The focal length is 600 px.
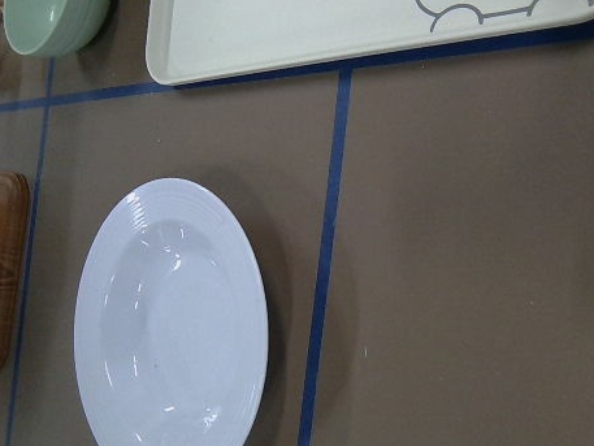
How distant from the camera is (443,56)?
1.101ft

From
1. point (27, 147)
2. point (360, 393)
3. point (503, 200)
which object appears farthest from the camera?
point (27, 147)

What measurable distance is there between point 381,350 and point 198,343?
15.8 centimetres

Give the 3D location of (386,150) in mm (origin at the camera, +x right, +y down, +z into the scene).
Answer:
(53, -43, 356)

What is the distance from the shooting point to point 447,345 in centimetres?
31.9

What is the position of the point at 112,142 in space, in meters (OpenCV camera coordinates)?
(-0.168, -0.074, 0.558)

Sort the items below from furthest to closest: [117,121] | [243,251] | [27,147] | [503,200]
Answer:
1. [27,147]
2. [117,121]
3. [243,251]
4. [503,200]

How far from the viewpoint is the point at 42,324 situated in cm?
61.9

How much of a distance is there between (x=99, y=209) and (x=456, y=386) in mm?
380

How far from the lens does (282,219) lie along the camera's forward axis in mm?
408

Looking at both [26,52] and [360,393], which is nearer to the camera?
[360,393]

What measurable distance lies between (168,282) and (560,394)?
300 millimetres

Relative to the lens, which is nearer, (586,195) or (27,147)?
(586,195)

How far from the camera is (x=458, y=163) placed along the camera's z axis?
1.063 ft

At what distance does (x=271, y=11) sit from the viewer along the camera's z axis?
0.429 meters

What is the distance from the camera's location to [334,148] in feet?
1.255

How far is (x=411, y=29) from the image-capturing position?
13.73 inches

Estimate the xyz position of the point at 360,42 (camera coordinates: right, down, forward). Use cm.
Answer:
(4.0, -11.2, 37.2)

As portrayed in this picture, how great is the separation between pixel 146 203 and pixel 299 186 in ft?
0.423

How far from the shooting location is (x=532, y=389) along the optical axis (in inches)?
11.29

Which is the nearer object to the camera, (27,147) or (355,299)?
(355,299)

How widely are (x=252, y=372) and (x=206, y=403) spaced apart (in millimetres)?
78

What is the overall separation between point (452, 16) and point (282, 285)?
197mm
